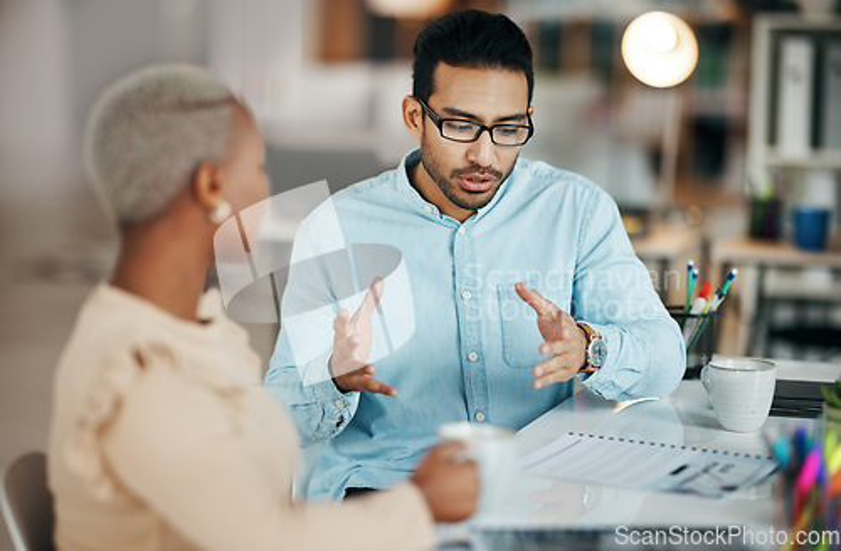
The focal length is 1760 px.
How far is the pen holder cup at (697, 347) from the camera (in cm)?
207.5
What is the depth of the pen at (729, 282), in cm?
205.9
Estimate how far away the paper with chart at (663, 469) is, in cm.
173.6
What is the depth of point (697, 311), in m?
2.065
